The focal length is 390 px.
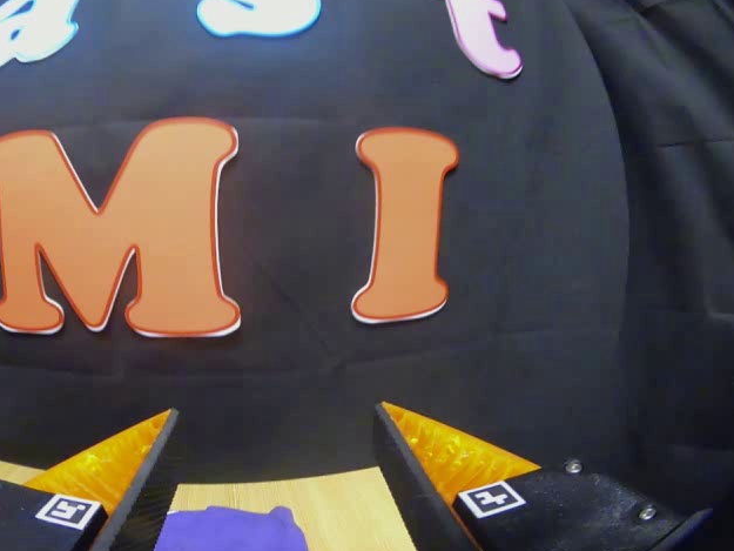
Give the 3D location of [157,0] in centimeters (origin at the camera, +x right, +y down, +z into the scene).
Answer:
(-25.9, -45.0, 33.3)

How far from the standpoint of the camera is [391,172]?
19.91 inches

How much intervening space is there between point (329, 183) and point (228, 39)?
0.886ft

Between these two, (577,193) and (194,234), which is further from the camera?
(577,193)

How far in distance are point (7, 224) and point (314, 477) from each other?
723mm

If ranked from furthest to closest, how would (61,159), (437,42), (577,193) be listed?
(577,193) > (437,42) > (61,159)

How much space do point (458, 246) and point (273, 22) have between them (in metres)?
0.466

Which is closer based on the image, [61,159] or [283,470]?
[61,159]

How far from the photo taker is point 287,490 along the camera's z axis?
23.17 inches

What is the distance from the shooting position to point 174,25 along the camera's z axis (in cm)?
35.3

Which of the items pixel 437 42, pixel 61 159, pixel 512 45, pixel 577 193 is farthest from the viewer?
pixel 577 193

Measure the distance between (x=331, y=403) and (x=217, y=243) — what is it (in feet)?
1.098

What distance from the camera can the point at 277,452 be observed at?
0.566 metres

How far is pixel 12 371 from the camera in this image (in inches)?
13.89

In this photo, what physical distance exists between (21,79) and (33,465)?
2.520 feet

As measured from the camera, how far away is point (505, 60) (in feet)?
1.889

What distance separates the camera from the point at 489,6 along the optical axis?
0.553 metres

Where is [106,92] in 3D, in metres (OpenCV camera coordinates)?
(-0.312, -0.268, 0.335)

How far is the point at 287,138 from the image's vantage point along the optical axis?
44.0 centimetres

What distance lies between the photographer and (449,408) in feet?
2.212

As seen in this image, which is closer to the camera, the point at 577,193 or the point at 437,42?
the point at 437,42

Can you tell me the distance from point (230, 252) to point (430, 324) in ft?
1.096

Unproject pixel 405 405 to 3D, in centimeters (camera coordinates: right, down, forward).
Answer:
(7.9, 25.7, 62.9)
